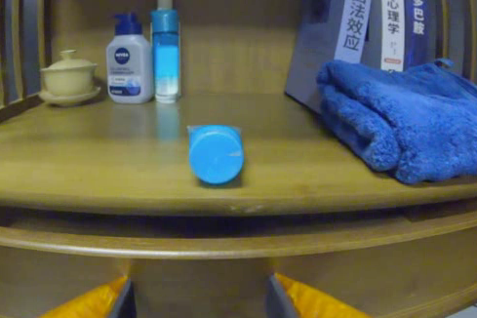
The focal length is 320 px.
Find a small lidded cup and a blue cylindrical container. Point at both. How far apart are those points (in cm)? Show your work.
Small lidded cup: pixel (68, 78), depth ≈ 39.0 cm
Blue cylindrical container: pixel (216, 153), depth ≈ 17.6 cm
Offset across the image ≈ 22.2 cm
Depth offset = 39.0 - 17.6 = 21.4 cm
Total distance = √(offset across the image² + depth offset²) = √(22.2² + 21.4²) = 30.8 cm
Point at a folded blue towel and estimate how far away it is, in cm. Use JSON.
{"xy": [427, 125], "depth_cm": 16.5}
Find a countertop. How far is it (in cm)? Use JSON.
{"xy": [115, 173], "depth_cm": 19.9}
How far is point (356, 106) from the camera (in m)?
0.223
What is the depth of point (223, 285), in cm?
13.2
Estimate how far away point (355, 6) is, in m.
0.294
